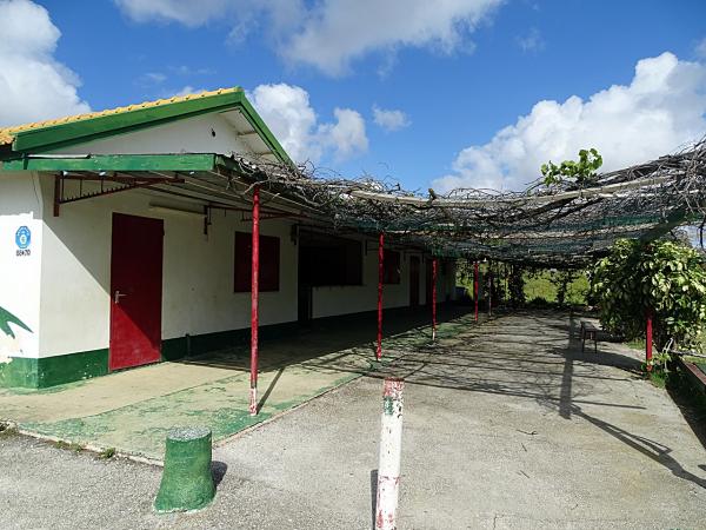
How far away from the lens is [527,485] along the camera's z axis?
3596 millimetres

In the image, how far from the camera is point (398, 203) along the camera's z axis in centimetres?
545

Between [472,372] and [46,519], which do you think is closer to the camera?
[46,519]

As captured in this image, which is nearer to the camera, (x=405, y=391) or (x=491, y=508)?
(x=491, y=508)

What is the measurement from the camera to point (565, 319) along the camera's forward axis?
17.3m

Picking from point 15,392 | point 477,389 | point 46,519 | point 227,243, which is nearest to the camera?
point 46,519

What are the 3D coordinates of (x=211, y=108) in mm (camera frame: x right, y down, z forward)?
(-2548, -2802, 8648)

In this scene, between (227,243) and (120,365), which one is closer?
(120,365)

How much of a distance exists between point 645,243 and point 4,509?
8.81 meters

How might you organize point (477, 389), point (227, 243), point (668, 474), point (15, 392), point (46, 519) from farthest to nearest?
point (227, 243), point (477, 389), point (15, 392), point (668, 474), point (46, 519)

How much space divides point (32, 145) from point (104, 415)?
3.05 meters

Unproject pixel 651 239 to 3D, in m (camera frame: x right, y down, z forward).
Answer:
(4.69, -0.40, 7.56)

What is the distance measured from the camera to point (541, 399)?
20.0 feet

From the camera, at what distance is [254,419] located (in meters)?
4.88

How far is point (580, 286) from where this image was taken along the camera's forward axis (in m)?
26.2

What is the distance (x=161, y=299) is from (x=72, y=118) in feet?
9.27

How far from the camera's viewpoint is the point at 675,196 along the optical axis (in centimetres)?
413

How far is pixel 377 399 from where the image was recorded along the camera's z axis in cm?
583

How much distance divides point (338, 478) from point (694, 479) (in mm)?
2798

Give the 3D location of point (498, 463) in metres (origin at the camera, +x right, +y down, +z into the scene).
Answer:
(1.21, 1.65, 4.00)

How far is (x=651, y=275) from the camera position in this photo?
299 inches

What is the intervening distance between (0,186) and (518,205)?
612 cm

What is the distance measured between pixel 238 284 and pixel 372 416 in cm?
489
